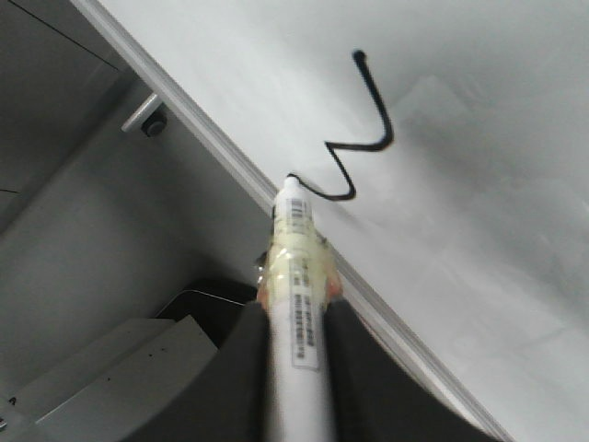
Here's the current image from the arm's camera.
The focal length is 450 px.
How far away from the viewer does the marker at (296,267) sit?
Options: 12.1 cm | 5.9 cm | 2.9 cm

12.1 cm

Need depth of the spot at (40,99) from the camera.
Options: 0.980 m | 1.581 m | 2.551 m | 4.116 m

0.980 m

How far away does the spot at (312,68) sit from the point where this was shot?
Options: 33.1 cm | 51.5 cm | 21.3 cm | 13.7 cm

13.7 cm

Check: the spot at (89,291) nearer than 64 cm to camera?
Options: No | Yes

No

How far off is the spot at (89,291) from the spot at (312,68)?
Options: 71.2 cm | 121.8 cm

121.8 cm

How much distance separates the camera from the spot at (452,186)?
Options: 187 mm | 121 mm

121 mm

